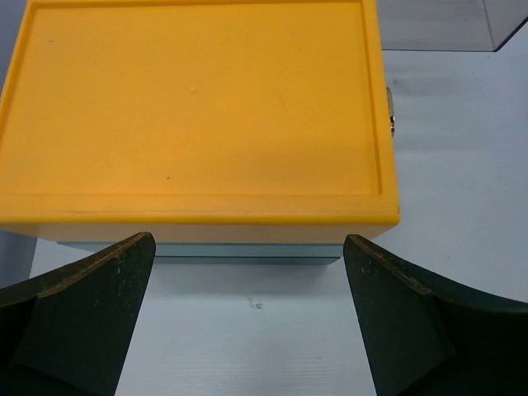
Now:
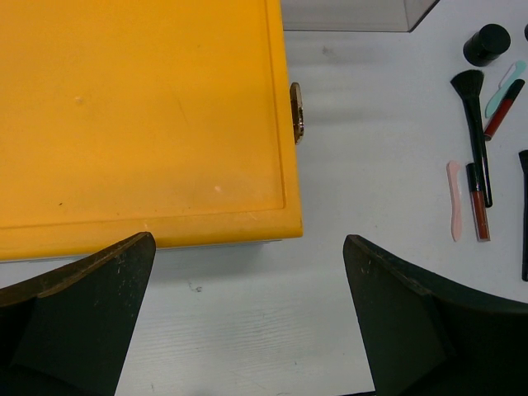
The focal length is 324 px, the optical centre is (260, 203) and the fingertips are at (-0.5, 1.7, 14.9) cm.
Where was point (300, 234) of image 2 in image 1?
[397, 222]
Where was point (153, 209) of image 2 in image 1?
[252, 188]
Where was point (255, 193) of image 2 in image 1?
[351, 178]
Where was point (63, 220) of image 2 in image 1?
[169, 192]
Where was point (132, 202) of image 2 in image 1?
[233, 180]
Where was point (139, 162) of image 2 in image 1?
[242, 145]
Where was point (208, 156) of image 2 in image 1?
[306, 143]
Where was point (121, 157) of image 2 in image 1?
[225, 140]
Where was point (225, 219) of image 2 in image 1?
[321, 202]
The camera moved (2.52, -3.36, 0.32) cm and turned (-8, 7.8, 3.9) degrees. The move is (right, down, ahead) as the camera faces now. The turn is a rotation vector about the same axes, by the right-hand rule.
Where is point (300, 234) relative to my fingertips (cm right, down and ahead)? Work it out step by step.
Match in image 1: (397, 222)
Lens distortion: small
Without the rotation = (397, 222) rotated by (8, -7.8, -3.9) degrees = (347, 169)
Parallax in y = 169 − 234 = -65 px
Pixels from centre = 169 − 203 = -34 px
Depth = (focal length × move down − pixels from centre × move ahead) / parallax = (324 × (-3.36) − (-34) × 0.32) / (-65) = (-1088.64 − (-10.88)) / (-65) = -1077.76 / (-65) = 16.6 cm
Right of the camera = (x − centre x) × depth / focal length = (300 − 260) × 16.6 / 324 = 2.0 cm
Down from the camera = (y − centre y) × depth / focal length = (234 − 203) × 16.6 / 324 = 1.6 cm
Offset = (right, down, depth) − fingertips = (2.0, 1.6, 16.6) − (-0.5, 1.7, 14.9) = (2.5, -0.1, 1.7) cm
Between the fingers? maybe
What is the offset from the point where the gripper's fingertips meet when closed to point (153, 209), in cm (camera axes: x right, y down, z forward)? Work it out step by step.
Match in image 1: (252, 188)
Lens distortion: small
Without the rotation = (252, 188) rotated by (8, -7.8, -3.9) degrees = (204, 144)
Parallax in y = 144 − 209 = -65 px
Pixels from centre = 144 − 203 = -59 px
Depth = (focal length × move down − pixels from centre × move ahead) / parallax = (324 × (-3.36) − (-59) × 0.32) / (-65) = (-1088.64 − (-18.88)) / (-65) = -1069.76 / (-65) = 16.5 cm
Right of the camera = (x − centre x) × depth / focal length = (153 − 260) × 16.5 / 324 = -5.4 cm
Down from the camera = (y − centre y) × depth / focal length = (209 − 203) × 16.5 / 324 = 0.3 cm
Offset = (right, down, depth) − fingertips = (-5.4, 0.3, 16.5) − (-0.5, 1.7, 14.9) = (-4.9, -1.4, 1.6) cm
Between the fingers? no
